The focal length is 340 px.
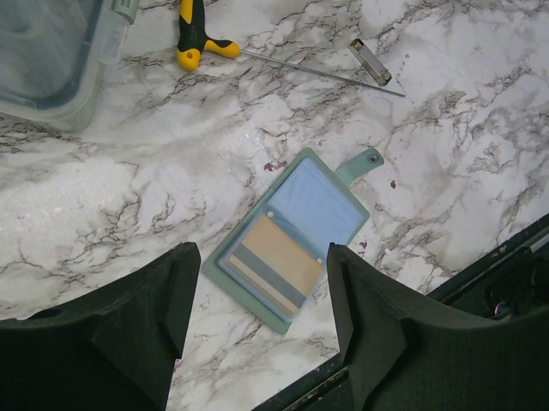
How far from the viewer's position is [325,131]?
0.354 meters

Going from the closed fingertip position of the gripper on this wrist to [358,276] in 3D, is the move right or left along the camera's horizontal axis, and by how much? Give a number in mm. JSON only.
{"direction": "right", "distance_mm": 31}

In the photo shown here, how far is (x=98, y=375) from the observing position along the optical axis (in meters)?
0.067

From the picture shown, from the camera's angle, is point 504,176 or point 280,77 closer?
point 280,77

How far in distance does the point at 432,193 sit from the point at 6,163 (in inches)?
16.71

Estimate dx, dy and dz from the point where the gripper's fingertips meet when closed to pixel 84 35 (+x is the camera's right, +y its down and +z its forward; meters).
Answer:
(-0.091, -0.107, 0.019)

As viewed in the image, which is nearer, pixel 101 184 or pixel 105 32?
pixel 105 32

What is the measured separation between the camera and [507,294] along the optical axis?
17.52 inches

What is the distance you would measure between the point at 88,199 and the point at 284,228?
170 mm

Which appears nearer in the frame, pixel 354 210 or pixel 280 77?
pixel 280 77

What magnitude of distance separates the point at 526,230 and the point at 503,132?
5.68 inches

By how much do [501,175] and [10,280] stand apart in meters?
0.556

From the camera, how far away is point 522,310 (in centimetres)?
45.4

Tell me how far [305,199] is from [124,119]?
0.177m

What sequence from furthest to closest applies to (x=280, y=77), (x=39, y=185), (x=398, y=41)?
(x=398, y=41) > (x=280, y=77) > (x=39, y=185)

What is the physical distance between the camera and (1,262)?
0.816 ft

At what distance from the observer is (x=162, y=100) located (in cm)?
29.3

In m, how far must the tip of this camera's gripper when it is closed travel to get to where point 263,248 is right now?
0.163

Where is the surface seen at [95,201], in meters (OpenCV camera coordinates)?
(-0.149, -0.007, 0.273)

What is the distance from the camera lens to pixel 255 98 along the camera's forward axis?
325 millimetres

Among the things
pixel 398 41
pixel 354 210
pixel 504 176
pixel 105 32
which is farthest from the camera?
pixel 504 176

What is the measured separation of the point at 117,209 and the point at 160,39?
6.04 inches

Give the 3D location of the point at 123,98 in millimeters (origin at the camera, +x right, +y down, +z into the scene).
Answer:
(-130, -94, 282)

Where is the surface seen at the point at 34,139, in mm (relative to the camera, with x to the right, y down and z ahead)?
(-188, -55, 258)

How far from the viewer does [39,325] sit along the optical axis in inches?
2.23

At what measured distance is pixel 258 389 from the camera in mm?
323

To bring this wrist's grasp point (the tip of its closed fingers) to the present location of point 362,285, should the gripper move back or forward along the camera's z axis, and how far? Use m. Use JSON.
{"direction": "back", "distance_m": 0.052}
